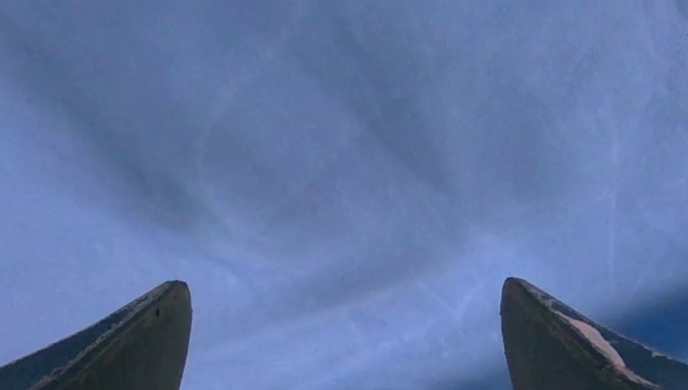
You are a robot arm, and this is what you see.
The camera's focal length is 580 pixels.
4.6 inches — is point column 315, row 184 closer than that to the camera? Nope.
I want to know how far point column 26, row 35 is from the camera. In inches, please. About 5.5 inches.
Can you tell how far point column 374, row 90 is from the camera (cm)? About 14.4 centimeters.
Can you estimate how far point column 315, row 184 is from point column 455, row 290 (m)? About 0.060 meters.
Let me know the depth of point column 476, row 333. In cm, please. About 19.9 centimeters.
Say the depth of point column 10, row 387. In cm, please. About 8.0 centimeters.
